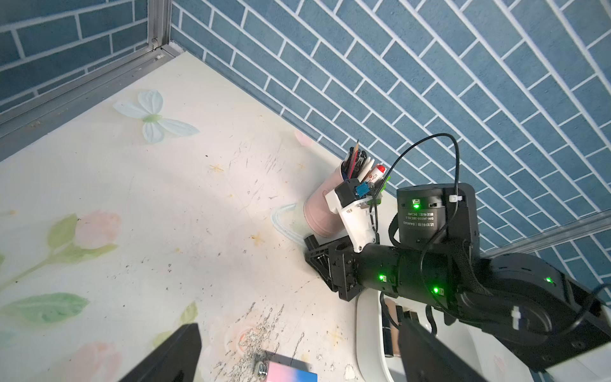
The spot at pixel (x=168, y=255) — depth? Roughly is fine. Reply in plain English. The spot at pixel (x=168, y=255) has a depth from the camera of 10 inches.
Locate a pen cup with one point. (x=319, y=211)
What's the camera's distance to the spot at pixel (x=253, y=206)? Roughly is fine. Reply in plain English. The range from the camera to the spot at pixel (x=253, y=206) is 14 inches.
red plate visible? no
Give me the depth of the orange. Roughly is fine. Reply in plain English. I don't see any orange in this image.
